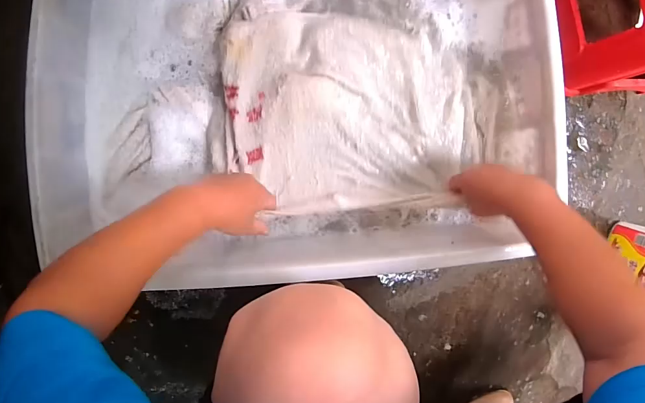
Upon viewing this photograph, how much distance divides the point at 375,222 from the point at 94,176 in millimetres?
434

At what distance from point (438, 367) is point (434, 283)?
0.177 m

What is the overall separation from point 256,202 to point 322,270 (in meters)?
0.111

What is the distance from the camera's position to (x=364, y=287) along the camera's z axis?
63.2 cm

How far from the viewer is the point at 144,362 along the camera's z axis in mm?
642

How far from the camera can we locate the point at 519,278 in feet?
2.130

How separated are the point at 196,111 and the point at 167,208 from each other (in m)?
0.212

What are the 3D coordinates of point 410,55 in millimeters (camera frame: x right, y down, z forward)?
(124, -212, 543)

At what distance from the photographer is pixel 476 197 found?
18.08 inches

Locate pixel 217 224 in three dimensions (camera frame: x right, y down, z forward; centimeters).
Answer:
(-11.3, 2.5, 42.0)

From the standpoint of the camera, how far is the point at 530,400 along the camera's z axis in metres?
0.729

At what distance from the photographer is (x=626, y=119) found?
0.630 meters

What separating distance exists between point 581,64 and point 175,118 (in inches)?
25.60

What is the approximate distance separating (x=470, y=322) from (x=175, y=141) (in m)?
0.575

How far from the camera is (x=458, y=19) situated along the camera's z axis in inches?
20.68

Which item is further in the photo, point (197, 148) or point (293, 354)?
point (197, 148)

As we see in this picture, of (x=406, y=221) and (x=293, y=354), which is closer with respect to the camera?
(x=293, y=354)

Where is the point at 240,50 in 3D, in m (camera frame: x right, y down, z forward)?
(-0.117, -0.207, 0.515)

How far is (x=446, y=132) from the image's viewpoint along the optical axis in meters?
0.542

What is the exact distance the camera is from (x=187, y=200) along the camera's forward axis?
1.280ft
